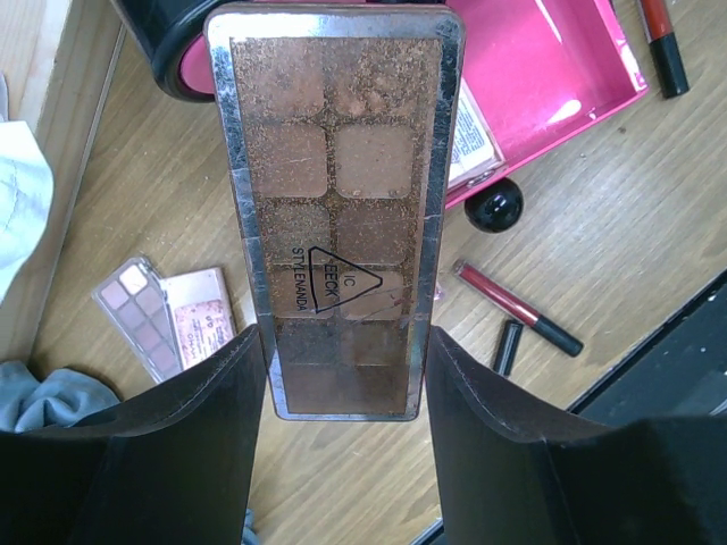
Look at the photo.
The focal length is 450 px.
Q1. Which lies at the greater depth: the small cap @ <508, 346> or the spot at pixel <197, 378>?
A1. small cap @ <508, 346>

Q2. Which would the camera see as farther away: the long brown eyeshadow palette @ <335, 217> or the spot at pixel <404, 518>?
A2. spot at pixel <404, 518>

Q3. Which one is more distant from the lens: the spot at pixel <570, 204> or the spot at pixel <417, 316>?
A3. spot at pixel <570, 204>

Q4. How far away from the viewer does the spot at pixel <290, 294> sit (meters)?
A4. 0.122

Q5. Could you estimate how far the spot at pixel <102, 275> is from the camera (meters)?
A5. 0.357

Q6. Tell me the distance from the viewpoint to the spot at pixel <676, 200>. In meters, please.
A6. 0.301

